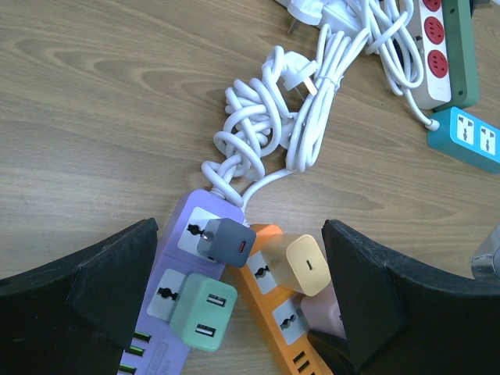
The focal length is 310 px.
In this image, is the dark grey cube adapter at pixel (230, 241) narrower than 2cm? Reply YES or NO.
NO
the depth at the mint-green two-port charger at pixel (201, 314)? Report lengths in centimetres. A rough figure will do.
Approximately 19cm
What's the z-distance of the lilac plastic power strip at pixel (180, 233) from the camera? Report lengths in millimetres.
Approximately 209mm
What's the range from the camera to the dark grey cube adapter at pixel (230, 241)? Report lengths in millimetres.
Approximately 201mm
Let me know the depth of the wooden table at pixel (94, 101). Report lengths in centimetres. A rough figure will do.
Approximately 24cm
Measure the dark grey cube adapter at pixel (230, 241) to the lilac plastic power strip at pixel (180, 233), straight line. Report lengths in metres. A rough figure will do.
Approximately 0.04m
